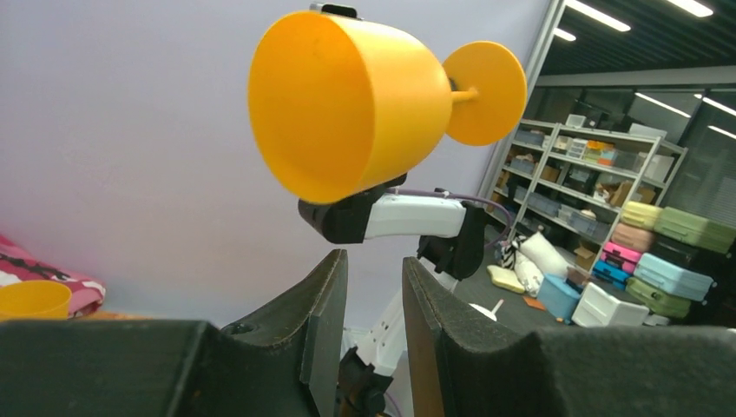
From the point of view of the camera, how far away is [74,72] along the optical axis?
67.0 cm

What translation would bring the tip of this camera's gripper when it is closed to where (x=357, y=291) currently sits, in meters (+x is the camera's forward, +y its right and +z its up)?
(0.775, -0.043, -0.176)

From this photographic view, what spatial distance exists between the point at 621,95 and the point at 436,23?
492.7 cm

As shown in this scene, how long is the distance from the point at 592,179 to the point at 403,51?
16.557 feet

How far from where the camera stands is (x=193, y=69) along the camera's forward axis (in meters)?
0.706

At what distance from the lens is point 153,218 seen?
776mm

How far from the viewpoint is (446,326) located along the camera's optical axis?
0.248ft

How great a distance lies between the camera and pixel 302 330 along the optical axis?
0.236 feet

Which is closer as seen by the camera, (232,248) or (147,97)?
(147,97)

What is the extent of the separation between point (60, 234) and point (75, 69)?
1.078ft

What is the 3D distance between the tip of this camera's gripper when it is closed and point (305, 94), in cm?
7.2

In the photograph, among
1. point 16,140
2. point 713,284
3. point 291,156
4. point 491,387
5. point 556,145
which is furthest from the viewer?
point 556,145

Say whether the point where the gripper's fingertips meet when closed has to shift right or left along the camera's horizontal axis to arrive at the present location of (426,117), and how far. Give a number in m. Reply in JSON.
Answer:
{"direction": "right", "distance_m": 0.024}

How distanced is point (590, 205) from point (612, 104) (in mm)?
1380

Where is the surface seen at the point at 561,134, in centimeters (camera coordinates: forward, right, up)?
(500.6, 251.7, 104.8)

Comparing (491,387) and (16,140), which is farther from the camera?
(16,140)

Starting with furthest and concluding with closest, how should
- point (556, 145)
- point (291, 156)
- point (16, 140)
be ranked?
point (556, 145)
point (16, 140)
point (291, 156)

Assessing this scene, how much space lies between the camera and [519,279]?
4.276 meters

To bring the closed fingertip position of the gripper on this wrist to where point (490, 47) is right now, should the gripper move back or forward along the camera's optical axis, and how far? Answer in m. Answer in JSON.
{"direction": "forward", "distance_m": 0.116}

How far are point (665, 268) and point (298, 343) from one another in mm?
4236

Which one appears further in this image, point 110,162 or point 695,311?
point 695,311

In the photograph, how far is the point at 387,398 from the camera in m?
0.760

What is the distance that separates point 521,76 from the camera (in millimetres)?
255

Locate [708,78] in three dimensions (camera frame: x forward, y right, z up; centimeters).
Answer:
(373.9, 337.2, 134.8)

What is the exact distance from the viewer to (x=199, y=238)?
2.651 feet

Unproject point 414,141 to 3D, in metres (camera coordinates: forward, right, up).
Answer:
(0.165, 0.017, 0.031)

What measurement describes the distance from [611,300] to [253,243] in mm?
3485
